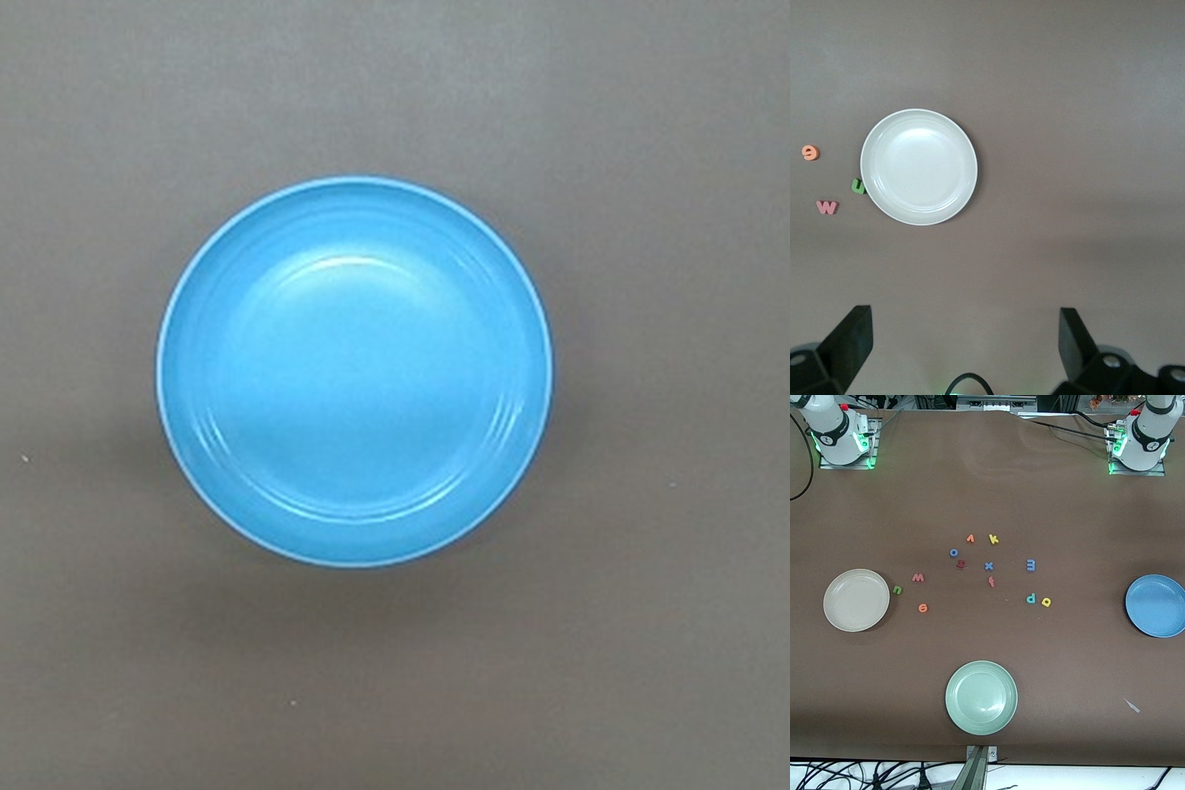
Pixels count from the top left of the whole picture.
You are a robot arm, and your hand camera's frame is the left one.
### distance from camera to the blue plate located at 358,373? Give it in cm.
50.6 cm

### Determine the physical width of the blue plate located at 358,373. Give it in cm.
19.8 cm

